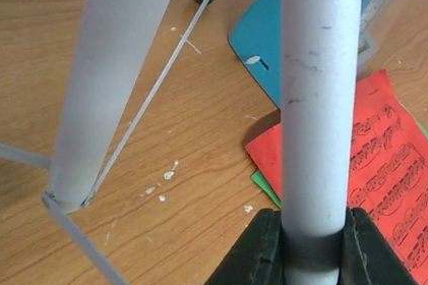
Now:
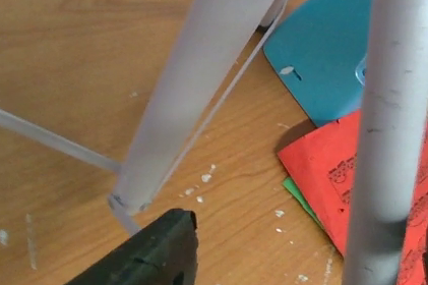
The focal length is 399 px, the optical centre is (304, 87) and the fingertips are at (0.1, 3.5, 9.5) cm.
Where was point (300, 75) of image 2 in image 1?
[267, 64]
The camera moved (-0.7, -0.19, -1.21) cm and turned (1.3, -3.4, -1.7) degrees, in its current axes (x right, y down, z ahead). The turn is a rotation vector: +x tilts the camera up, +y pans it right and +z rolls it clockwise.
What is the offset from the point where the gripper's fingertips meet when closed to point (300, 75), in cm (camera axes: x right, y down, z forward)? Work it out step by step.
In image 1: (267, 64)
Lens distortion: small
With the camera's turn undone = (267, 64) rotated by (-1.3, 3.4, 1.7) degrees = (291, 72)
Parallax in x = 291 - 300 = -9 px, too small to triangulate
Depth ≈ 35.4 cm
Right of the camera = (x - centre x) * depth / focal length = (300 - 304) * 35.4 / 399 = -0.4 cm
Down from the camera = (y - centre y) * depth / focal length = (75 - 87) * 35.4 / 399 = -1.1 cm
From the fingertips = (right, down, depth) - fingertips = (-0.4, -1.1, 35.4) - (0.1, 3.5, 9.5) = (-0.5, -4.6, 25.9) cm
Between the fingers? no
